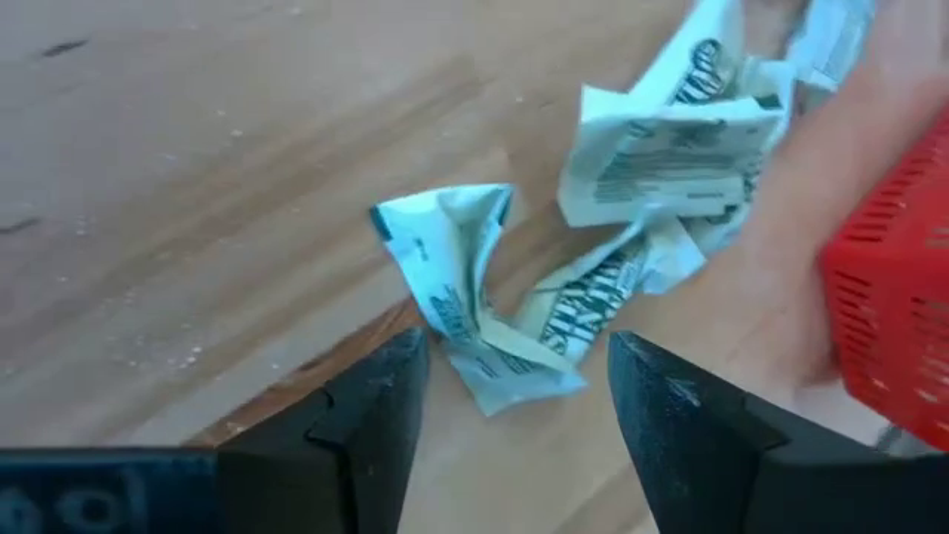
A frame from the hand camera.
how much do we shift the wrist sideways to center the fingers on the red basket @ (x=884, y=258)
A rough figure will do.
right: 13 cm
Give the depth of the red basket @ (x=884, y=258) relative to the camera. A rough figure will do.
approximately 16 cm
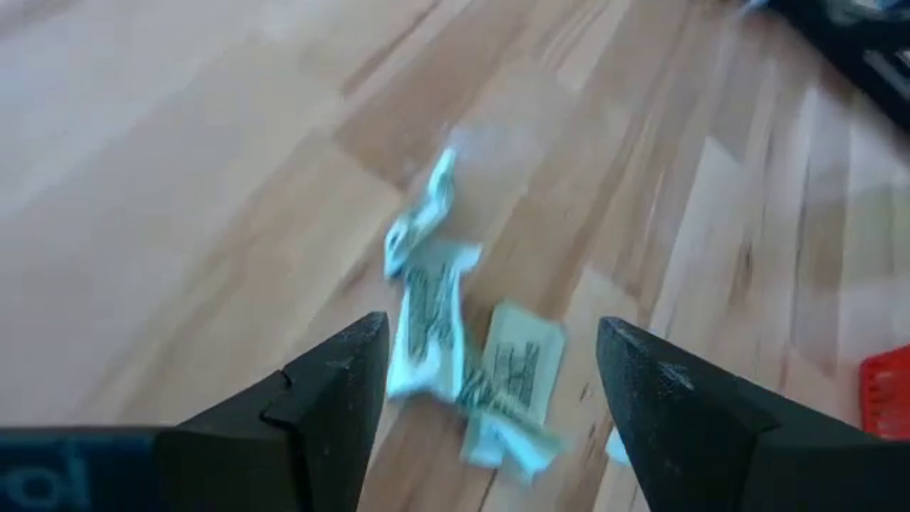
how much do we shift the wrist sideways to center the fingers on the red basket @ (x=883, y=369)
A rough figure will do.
right: 24 cm
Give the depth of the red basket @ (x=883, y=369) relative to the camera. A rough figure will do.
approximately 26 cm
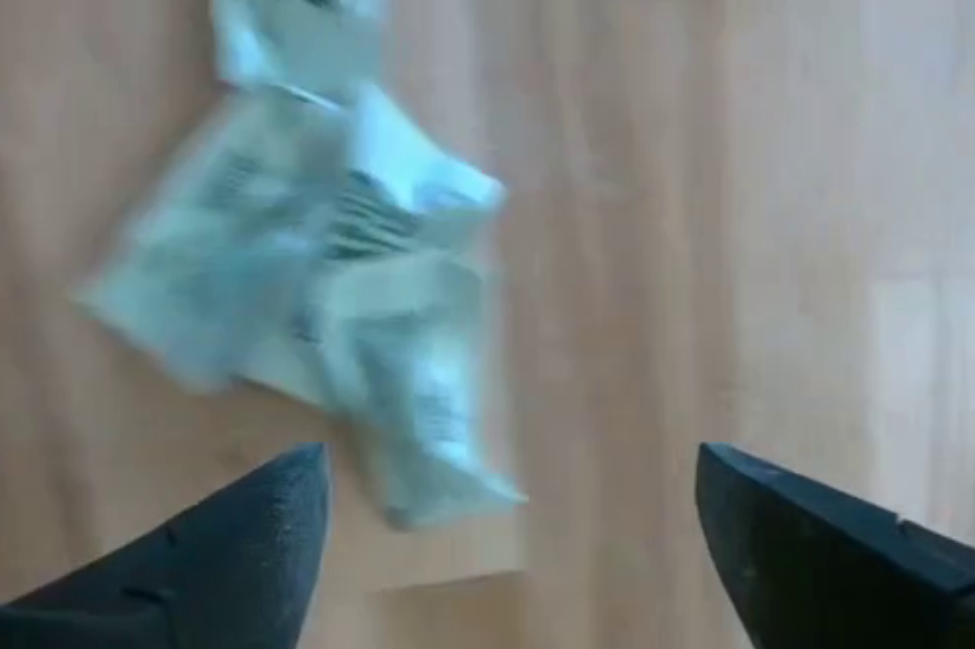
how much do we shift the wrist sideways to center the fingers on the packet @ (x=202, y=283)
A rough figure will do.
left: 6 cm
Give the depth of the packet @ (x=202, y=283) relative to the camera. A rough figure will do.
approximately 12 cm
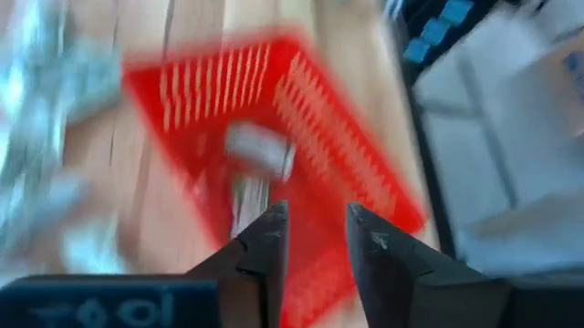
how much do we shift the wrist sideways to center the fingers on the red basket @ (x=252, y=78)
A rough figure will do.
left: 4 cm
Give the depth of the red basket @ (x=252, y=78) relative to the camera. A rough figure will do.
approximately 20 cm
